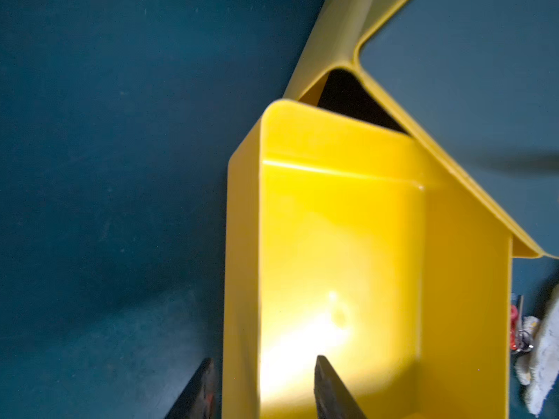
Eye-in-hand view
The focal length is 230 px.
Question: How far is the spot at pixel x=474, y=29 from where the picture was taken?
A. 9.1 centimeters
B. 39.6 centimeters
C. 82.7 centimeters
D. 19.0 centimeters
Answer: A

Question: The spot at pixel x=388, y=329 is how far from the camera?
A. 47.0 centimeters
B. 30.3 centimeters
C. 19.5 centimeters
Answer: C

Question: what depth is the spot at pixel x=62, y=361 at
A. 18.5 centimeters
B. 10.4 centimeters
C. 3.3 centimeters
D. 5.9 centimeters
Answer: B

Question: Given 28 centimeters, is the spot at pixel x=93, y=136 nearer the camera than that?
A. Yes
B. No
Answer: A

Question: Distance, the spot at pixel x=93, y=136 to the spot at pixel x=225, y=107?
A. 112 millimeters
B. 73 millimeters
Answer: B

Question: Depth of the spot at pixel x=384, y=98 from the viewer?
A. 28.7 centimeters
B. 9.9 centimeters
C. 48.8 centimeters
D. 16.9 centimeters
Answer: B

